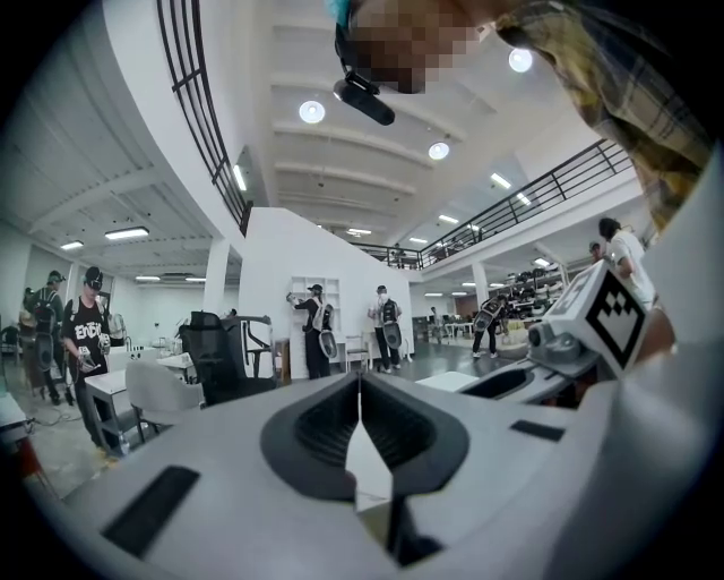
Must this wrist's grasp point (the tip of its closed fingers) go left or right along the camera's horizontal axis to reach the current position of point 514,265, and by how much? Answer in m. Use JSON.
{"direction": "right", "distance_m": 5.027}

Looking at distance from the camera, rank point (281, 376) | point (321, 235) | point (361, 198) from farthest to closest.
point (361, 198) → point (321, 235) → point (281, 376)

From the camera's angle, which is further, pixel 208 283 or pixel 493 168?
pixel 493 168

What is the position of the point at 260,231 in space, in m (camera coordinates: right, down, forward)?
(-2.141, -1.255, 3.258)

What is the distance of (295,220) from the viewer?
357.0 centimetres

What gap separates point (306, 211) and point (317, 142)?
3200 millimetres

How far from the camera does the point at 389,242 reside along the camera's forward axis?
8.56m

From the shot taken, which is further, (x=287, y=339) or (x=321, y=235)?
(x=321, y=235)

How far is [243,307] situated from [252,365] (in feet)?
4.81

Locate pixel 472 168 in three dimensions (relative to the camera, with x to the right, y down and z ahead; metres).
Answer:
(3.383, -3.683, 3.947)

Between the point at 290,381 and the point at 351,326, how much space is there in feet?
5.07

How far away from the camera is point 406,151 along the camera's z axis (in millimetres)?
4337

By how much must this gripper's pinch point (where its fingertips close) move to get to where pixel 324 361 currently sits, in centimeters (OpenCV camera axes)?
(-57.5, 107.5, 240.8)

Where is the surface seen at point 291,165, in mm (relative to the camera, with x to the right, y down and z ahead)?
(-2208, -3974, 4530)

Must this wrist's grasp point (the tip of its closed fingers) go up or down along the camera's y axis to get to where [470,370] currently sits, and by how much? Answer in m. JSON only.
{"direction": "down", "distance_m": 1.353}

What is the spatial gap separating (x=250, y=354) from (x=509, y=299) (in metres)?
5.14

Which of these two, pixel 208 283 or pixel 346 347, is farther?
pixel 346 347

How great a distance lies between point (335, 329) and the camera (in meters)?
3.29

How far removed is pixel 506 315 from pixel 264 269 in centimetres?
554.6

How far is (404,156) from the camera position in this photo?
180.15 inches

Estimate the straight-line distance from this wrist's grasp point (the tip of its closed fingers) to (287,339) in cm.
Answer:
304.0

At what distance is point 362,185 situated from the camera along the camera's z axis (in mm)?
5653

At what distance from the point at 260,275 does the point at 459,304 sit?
8.27 m

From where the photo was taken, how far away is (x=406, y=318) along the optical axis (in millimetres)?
4066

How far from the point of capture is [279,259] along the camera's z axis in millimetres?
3263

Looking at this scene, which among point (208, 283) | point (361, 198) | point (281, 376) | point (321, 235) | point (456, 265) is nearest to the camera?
point (208, 283)

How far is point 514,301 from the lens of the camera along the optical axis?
315.7 cm
